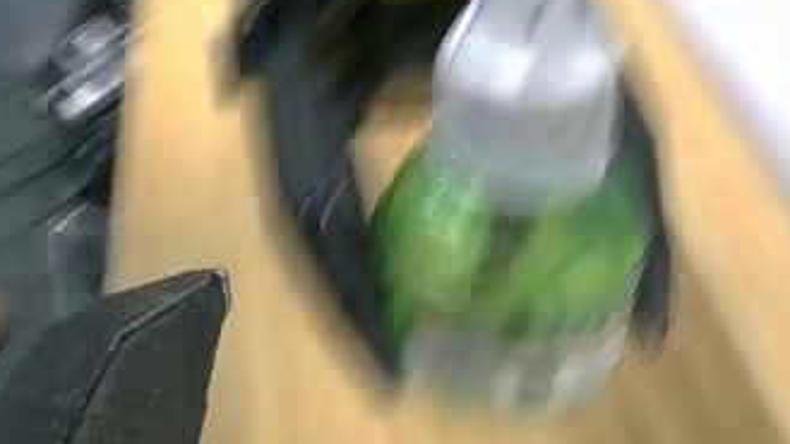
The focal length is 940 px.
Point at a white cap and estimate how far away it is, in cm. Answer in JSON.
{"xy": [527, 78], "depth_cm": 12.4}
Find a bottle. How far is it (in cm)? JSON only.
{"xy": [510, 226], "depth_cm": 13.8}
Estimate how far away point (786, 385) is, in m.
0.35
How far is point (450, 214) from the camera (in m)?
0.14
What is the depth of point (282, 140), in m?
0.16
